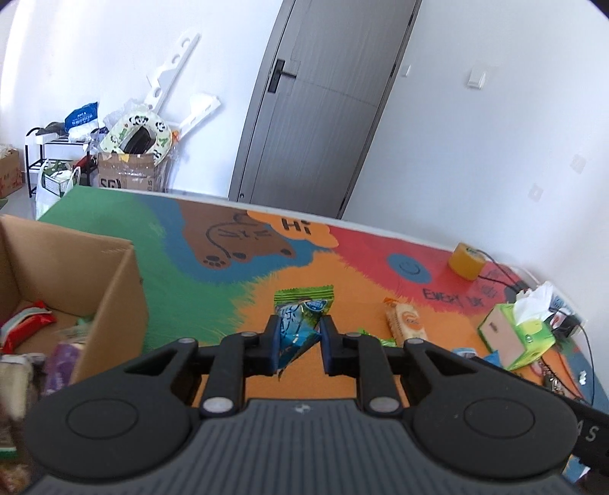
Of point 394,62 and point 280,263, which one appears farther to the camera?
point 394,62

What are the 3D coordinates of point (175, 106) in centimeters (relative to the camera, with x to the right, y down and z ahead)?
(-78.9, -92.4, 146.7)

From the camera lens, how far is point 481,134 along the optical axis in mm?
922

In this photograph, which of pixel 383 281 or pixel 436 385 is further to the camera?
pixel 383 281

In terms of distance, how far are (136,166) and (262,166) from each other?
0.832 m

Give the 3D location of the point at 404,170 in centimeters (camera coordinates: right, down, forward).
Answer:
(56.8, -46.9, 145.6)

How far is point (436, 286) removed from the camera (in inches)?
18.44

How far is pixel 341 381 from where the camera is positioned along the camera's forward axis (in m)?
0.255

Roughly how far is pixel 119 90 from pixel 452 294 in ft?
6.587

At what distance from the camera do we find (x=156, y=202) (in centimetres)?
42.6

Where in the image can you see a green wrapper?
[388,342]

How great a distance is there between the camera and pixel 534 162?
26.74 inches

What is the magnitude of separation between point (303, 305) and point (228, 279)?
0.207m

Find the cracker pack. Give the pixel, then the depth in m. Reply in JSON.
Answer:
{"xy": [404, 322], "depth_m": 0.320}

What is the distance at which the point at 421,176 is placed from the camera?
51.43 inches

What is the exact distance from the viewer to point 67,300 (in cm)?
18.7

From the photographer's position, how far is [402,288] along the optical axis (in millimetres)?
428

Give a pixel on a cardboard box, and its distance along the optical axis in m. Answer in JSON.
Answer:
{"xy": [114, 282], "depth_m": 0.144}

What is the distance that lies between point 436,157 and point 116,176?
5.637ft

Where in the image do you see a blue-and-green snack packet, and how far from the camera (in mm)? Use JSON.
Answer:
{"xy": [299, 328], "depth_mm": 133}

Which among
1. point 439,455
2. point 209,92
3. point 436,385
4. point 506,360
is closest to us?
point 439,455
